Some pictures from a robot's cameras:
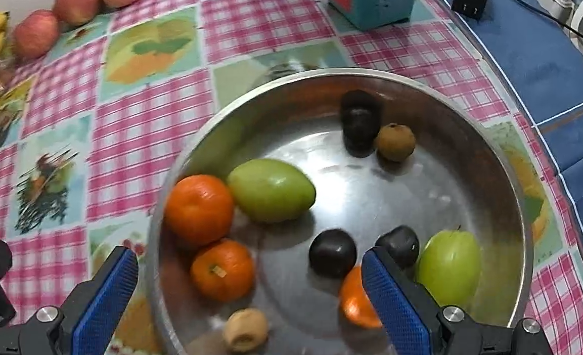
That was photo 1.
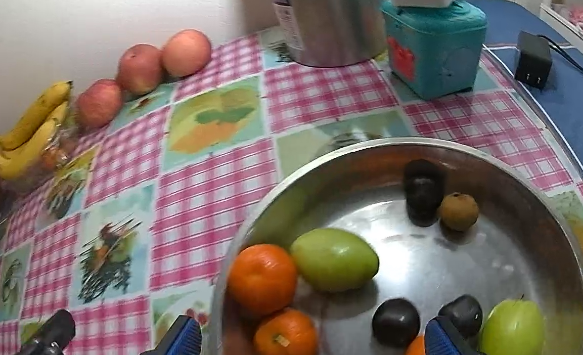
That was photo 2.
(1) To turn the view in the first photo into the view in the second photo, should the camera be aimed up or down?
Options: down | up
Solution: up
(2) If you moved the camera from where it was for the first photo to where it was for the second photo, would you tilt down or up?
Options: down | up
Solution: up
